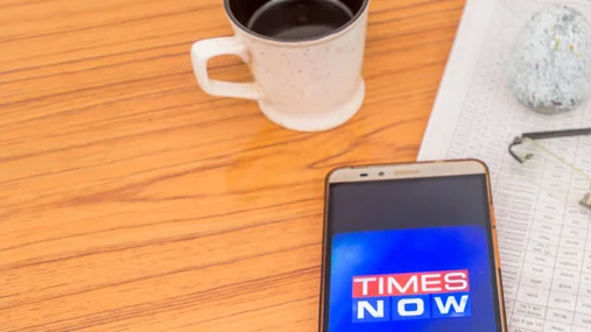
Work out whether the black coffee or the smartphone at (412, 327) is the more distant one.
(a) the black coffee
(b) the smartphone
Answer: a
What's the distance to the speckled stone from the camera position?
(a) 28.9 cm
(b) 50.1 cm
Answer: b
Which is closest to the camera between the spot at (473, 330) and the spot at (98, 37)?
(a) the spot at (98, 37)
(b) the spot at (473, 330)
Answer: b
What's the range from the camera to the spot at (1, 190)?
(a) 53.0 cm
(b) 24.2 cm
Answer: a
